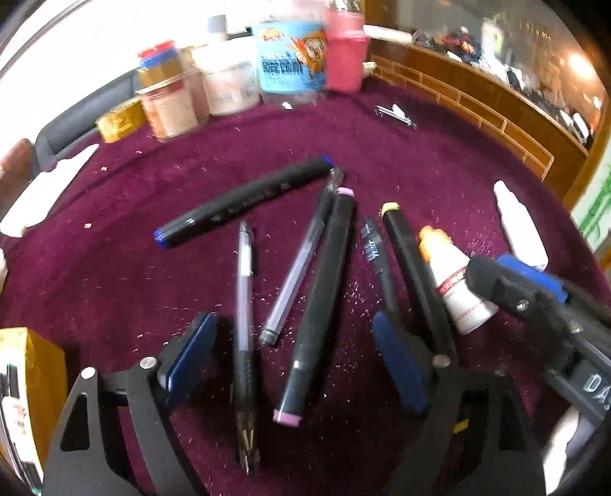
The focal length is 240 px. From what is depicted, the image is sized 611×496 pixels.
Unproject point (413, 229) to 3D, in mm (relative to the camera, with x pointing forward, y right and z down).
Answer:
(153, 85, -16)

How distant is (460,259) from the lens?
0.360 feet

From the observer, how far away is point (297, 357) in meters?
0.099

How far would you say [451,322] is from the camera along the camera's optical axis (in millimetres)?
107

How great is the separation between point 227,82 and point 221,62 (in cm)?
3.2

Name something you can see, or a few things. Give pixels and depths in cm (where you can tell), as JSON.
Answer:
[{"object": "yellow-capped marker", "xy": [412, 275], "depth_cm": 11.8}, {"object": "blue-capped marker", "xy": [244, 202], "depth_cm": 16.3}, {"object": "pink-capped black marker", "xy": [325, 298], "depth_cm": 11.5}, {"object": "clear gel pen", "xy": [244, 305]}, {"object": "yellow-edged box", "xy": [34, 374]}]

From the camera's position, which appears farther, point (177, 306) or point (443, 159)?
point (443, 159)

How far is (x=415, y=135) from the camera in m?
0.230

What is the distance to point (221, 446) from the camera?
3.26 inches

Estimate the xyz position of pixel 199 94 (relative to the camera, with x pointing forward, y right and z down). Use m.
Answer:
(0.235, -0.120, -0.199)

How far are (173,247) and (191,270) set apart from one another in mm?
27

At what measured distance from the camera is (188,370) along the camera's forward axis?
0.244 feet

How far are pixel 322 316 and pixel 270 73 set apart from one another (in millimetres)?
291

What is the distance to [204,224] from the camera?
0.511 feet

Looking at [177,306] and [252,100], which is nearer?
[177,306]

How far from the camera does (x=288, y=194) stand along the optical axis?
0.177 metres

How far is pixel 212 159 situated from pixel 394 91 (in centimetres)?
26.7

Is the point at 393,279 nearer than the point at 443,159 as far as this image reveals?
Yes
